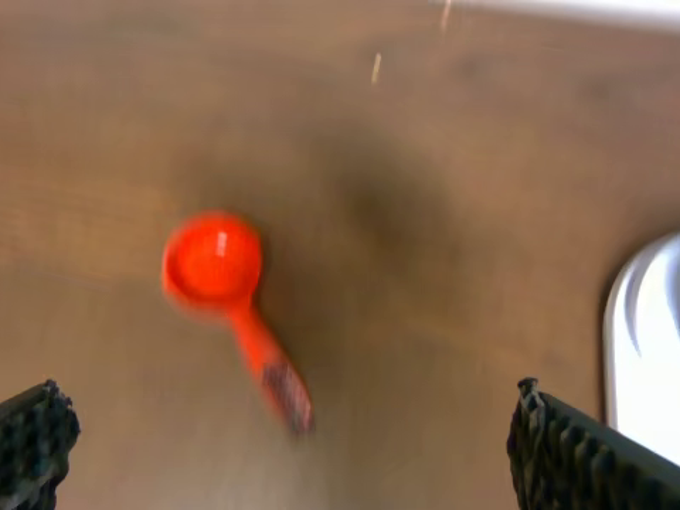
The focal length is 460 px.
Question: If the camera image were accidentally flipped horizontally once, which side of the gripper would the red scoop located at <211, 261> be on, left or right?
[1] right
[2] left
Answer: 1

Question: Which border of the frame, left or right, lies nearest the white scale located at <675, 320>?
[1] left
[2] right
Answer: 2

